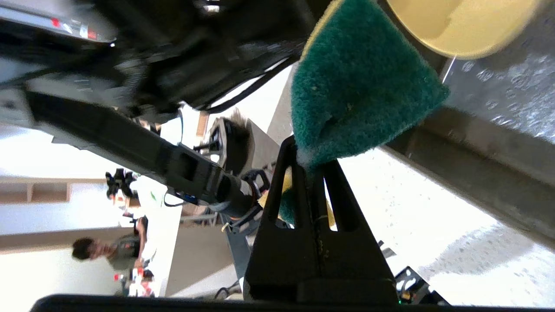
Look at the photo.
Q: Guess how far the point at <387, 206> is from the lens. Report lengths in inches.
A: From the lens, the point at <387, 206> is about 13.4 in away.
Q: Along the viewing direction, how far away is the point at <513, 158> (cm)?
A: Along the camera's viewing axis, the point at <513, 158> is 40.1 cm out.
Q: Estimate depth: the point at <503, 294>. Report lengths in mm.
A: Relative to the camera, the point at <503, 294> sits at a depth of 238 mm.
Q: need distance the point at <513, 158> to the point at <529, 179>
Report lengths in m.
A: distance from the point at <513, 158> to the point at <529, 179> is roughly 0.036 m
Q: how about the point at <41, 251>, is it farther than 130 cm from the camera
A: yes
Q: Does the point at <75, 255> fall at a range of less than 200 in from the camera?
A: yes
